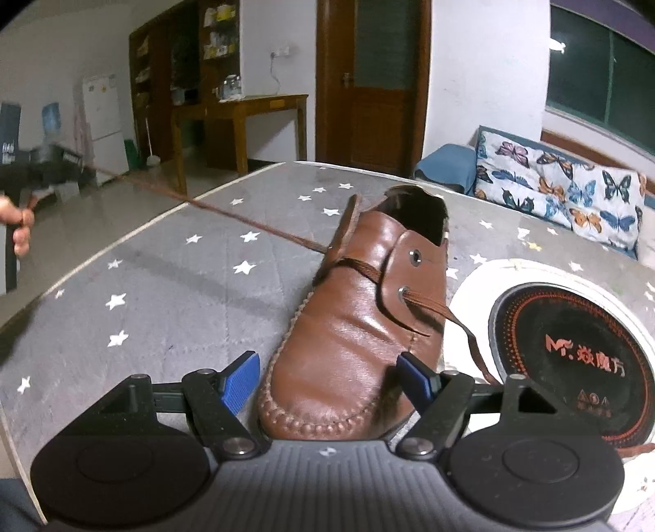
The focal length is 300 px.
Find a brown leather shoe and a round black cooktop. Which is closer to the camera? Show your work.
Brown leather shoe: pixel (360, 327), depth ≈ 17.7 cm
Round black cooktop: pixel (573, 352), depth ≈ 21.9 cm
Comparison: 17.7 < 21.9
Closer to the camera: brown leather shoe
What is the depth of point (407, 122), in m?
2.062
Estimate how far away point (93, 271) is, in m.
0.310
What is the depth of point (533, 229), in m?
0.424
